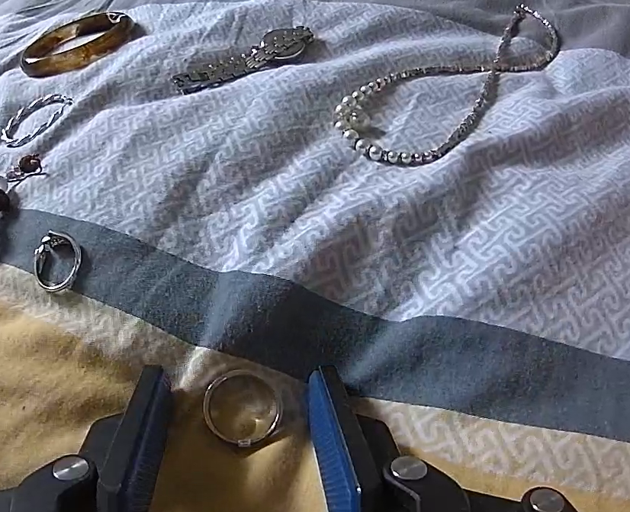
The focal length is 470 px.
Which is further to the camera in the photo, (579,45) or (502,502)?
(579,45)

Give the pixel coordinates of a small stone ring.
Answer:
(57, 260)

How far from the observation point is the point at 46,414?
0.101m

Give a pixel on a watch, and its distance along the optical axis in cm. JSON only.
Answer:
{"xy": [245, 60], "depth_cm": 20.9}

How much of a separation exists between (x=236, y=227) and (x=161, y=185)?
3.5 centimetres

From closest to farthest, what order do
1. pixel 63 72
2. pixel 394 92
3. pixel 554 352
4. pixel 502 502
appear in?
pixel 502 502 < pixel 554 352 < pixel 394 92 < pixel 63 72

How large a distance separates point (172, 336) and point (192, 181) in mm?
59

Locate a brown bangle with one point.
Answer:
(75, 43)

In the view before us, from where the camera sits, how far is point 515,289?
0.118m

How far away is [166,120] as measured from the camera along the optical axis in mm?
176

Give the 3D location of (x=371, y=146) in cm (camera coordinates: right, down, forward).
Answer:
(2.0, -3.8, 16.2)

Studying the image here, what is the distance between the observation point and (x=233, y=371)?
0.109 m

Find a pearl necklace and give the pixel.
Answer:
(449, 91)

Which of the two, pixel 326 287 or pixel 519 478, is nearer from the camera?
pixel 519 478

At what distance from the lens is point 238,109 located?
17.7cm

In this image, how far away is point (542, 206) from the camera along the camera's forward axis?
0.447 ft

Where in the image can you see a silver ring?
(241, 411)

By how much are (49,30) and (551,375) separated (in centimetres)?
35.7

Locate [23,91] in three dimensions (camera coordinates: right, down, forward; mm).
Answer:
(-160, -94, 216)

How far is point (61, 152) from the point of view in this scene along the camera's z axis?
0.559 ft

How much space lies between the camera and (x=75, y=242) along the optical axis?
0.138 meters
